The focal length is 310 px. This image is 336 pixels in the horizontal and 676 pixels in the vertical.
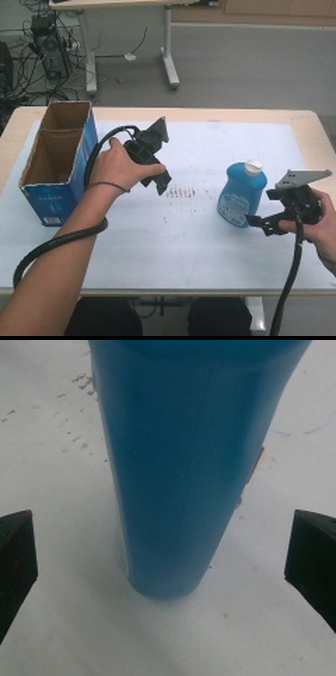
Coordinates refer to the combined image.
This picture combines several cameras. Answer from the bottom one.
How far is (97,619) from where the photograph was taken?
20.7 centimetres

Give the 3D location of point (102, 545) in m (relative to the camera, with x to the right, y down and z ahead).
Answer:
(-0.051, 0.029, 0.235)

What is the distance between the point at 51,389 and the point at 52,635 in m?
0.25

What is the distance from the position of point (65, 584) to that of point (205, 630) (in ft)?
0.34

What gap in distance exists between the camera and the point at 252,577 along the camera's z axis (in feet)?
0.75

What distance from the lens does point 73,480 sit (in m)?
0.26

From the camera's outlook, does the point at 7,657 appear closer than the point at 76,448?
Yes

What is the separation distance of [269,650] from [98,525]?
149mm

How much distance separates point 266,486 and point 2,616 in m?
0.24

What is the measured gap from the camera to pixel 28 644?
0.641 ft

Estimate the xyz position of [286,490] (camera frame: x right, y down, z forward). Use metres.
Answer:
(0.100, -0.015, 0.273)

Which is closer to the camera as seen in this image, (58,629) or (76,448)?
(58,629)

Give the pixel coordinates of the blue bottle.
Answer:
[183,458]

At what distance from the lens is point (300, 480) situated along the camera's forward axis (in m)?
0.28

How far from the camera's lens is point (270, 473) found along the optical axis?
0.28 meters

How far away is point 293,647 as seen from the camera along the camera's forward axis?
0.678 ft

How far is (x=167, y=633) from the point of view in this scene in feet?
0.67

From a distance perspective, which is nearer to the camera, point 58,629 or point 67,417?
point 58,629
